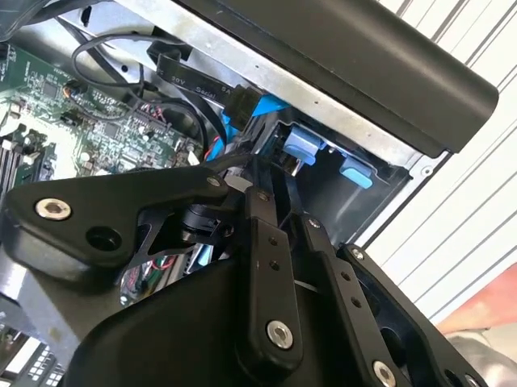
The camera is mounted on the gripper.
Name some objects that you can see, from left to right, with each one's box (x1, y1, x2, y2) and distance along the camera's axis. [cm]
1. green circuit board: [0, 45, 202, 176], 28.6 cm
2. black cable: [56, 19, 127, 83], 25.8 cm
3. black cable: [156, 48, 235, 106], 10.7 cm
4. black cable: [160, 98, 209, 155], 27.9 cm
5. blue plastic latch: [284, 127, 322, 165], 15.3 cm
6. blue plastic latch: [339, 156, 372, 189], 15.5 cm

